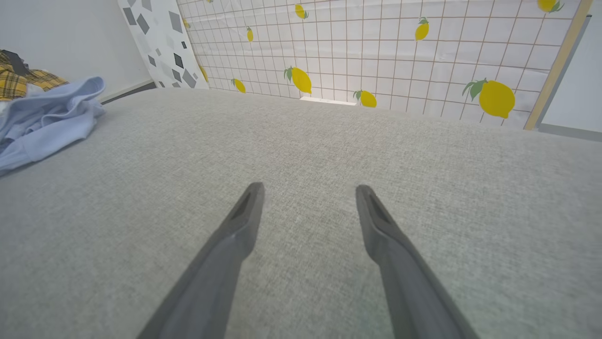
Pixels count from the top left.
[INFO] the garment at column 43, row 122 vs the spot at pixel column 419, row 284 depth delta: 18.4 cm
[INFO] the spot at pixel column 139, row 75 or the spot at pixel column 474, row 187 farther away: the spot at pixel column 139, row 75
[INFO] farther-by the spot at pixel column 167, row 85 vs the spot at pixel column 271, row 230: 125.2 cm
